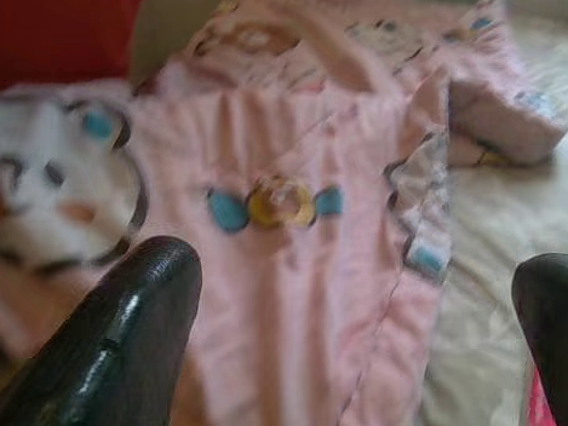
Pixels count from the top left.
- If I'm looking through this camera, how far away is the point at (5, 191)? Roughly is fine.
- ~37cm
- What is the depth value of the point at (230, 4)? Roughly is fine.
- ~110cm
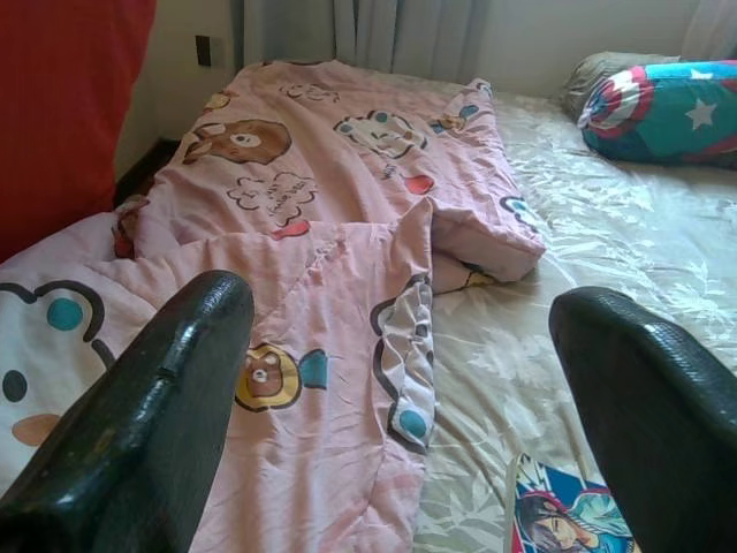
- If I'm looking through this camera, how far away is the point at (99, 57)? Roughly is fine.
- ~48cm
- What is the depth value of the point at (225, 154)? Roughly is fine.
- ~81cm
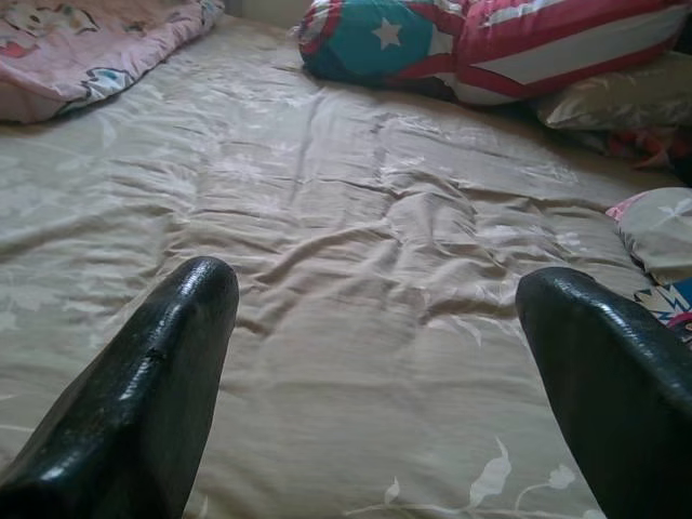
- If I'm looking through this camera, how far away is the point at (282, 119)? Roughly is fine.
- ~84cm
- What is the depth value of the point at (383, 28)? Roughly is fine.
- ~101cm
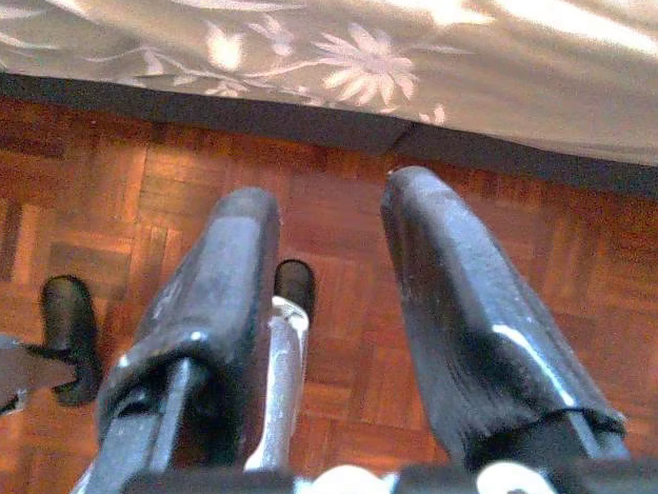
- If I'm looking through this camera, how far away is the point at (110, 300)? Roughly is fine.
- ~68cm
- What is the depth value of the point at (111, 220)? Roughly is fine.
- ~68cm
